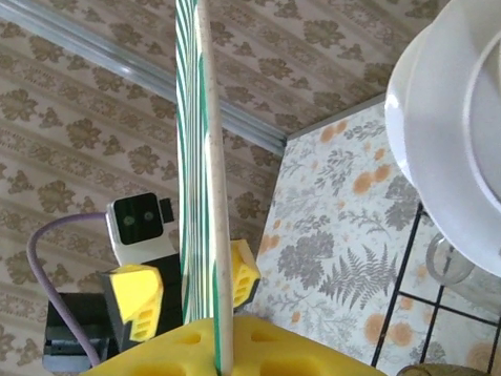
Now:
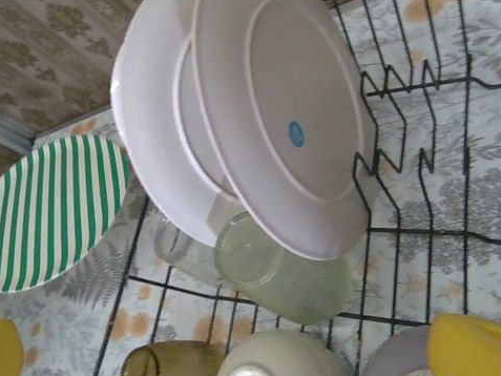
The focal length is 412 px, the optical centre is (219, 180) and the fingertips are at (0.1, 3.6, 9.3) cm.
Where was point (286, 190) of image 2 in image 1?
out of view
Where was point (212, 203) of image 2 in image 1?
out of view
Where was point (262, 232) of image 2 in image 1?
out of view
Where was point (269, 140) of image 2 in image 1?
out of view
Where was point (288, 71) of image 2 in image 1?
out of view
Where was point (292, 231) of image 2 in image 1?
out of view
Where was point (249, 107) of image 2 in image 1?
out of view
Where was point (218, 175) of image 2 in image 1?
out of view
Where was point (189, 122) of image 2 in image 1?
[481, 147]
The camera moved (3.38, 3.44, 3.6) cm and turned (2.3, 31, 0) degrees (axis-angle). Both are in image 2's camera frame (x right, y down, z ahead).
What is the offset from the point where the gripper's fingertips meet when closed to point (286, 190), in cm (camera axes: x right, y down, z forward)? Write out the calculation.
In image 1: out of view, so can't triangulate
Depth ≈ 27.8 cm
Right of the camera = (x - centre x) × depth / focal length = (286 - 219) × 27.8 / 412 = 4.5 cm
Down from the camera = (y - centre y) × depth / focal length = (190 - 180) × 27.8 / 412 = 0.7 cm
Offset = (right, down, depth) - fingertips = (4.5, 0.7, 27.8) - (0.1, 3.6, 9.3) = (4.4, -2.9, 18.5) cm
Between the fingers? no
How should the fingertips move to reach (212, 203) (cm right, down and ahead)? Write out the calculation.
In image 1: out of view, so can't triangulate
Depth ≈ 33.0 cm
Right of the camera = (x - centre x) × depth / focal length = (212 - 219) × 33.0 / 412 = -0.6 cm
Down from the camera = (y - centre y) × depth / focal length = (203 - 180) × 33.0 / 412 = 1.8 cm
Offset = (right, down, depth) - fingertips = (-0.6, 1.8, 33.0) - (0.1, 3.6, 9.3) = (-0.7, -1.8, 23.7) cm
Between the fingers? no
